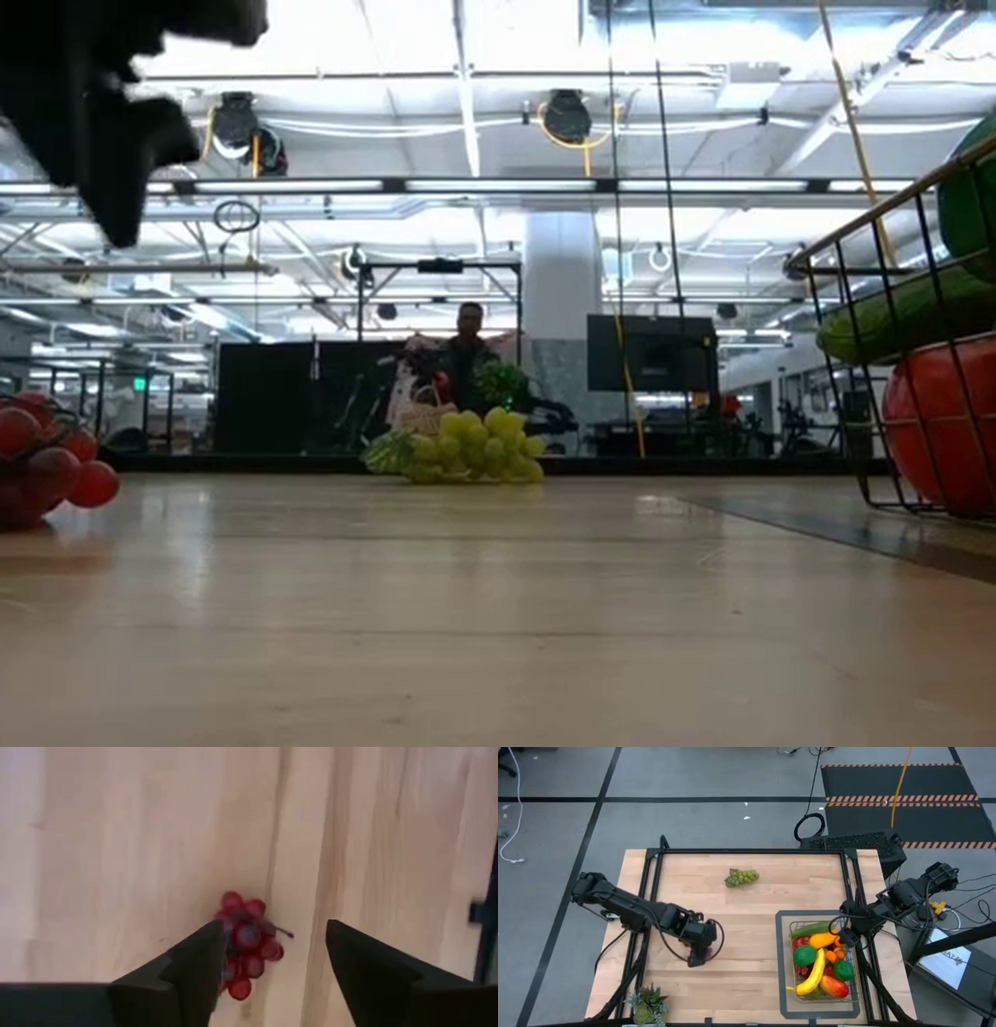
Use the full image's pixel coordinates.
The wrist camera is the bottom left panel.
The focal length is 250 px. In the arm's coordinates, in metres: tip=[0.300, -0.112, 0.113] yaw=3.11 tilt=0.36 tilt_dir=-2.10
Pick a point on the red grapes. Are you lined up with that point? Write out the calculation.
Red grapes: at (247, 944)
Where the gripper would land: (244, 910)
Error right in the image ≈ 0.001 m
Error up in the image ≈ -0.024 m
Image right, in the arm's axes = (cos(yaw), sin(yaw)) = (cos(3.11), sin(3.11)) = (-1.000, 0.032)
Image up, in the arm's axes = (-sin(yaw), cos(yaw)) = (-0.032, -1.000)
Move = error right × image right + error up × image up = 0.001 × (-1.000, 0.032) + (-0.024) × (-0.032, -1.000) = (0.000, 0.024) m
Goal = tip + move = (0.300, -0.112) + (0.000, 0.024) = (0.300, -0.088) m
Length of the move = √(0.000² + 0.024²) = 0.024 m
Lined up (within 0.02 m)? 0.024 ≥ 0.02, so no
